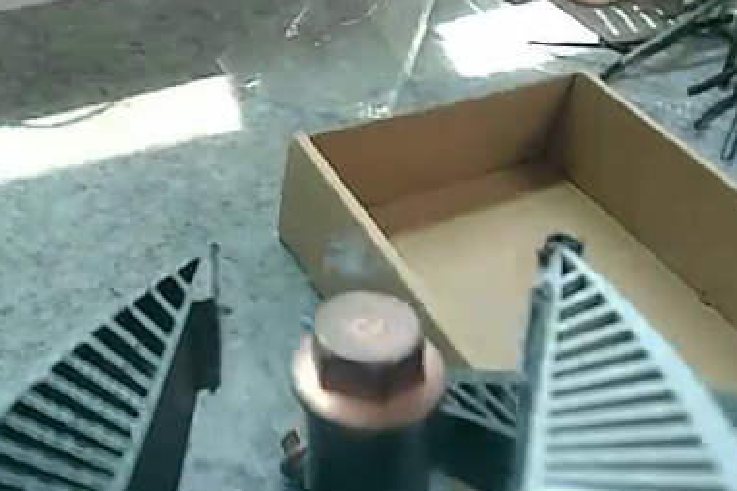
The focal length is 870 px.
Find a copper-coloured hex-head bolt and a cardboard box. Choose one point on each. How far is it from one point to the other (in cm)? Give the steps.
Copper-coloured hex-head bolt: pixel (370, 337), depth ≈ 11.8 cm
Cardboard box: pixel (430, 209), depth ≈ 38.3 cm
Offset in the image plane ≈ 5.7 cm
Depth offset = 38.3 - 11.8 = 26.5 cm
Total distance = √(offset in the image plane² + depth offset²) = √(5.7² + 26.5²) = 27.1 cm
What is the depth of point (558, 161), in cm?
41.1
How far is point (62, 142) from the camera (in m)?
0.40
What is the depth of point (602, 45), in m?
0.52
